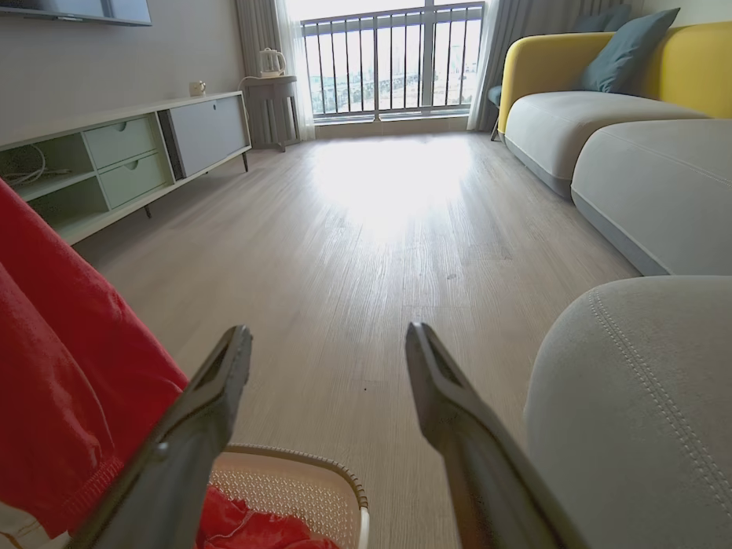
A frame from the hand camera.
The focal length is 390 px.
[request] Pick the farther one: point x=680, y=53 or point x=65, y=141. Tell me briefly.
[reply] Point x=680, y=53.
[request] Judging from the image, how far is point x=62, y=208 from point x=87, y=191? Tell me briefly.
[reply] Best guess: 0.16 m.
[request] What's the as-the-crow-flies distance from point x=256, y=219 to point x=680, y=53? Answer in a sentence.
[reply] The distance is about 2.02 m.
